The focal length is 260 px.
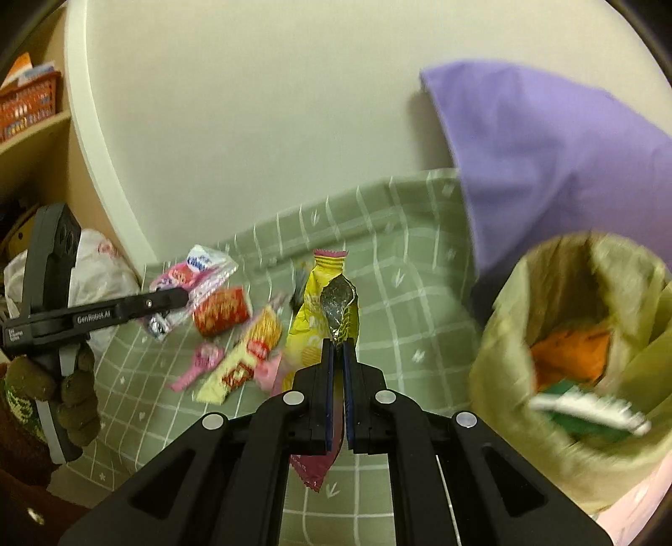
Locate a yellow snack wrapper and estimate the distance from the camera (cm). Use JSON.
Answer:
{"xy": [319, 328], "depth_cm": 13.4}

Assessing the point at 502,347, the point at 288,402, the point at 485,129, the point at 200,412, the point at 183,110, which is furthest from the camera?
the point at 183,110

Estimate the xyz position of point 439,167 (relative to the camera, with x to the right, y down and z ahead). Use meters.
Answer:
(0.157, -0.173, 0.337)

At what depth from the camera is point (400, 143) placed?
12.75 inches

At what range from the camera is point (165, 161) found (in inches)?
14.00

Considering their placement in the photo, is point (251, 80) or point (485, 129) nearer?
point (485, 129)

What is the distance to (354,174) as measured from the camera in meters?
0.362

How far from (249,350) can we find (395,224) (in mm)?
256

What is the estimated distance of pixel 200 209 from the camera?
418 millimetres

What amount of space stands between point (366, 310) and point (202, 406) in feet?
0.818

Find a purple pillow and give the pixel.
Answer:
[546,160]

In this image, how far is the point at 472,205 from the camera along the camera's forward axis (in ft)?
0.859

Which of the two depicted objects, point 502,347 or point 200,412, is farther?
point 200,412

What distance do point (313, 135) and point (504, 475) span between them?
39.5cm

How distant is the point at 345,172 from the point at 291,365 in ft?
1.015

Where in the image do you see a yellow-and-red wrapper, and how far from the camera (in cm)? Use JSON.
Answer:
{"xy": [252, 353], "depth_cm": 29.8}

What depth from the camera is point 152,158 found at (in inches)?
13.80

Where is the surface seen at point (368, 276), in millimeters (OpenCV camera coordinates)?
(43, -9, 333)

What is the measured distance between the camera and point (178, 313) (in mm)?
199

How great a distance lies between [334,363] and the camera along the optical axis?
0.108 meters
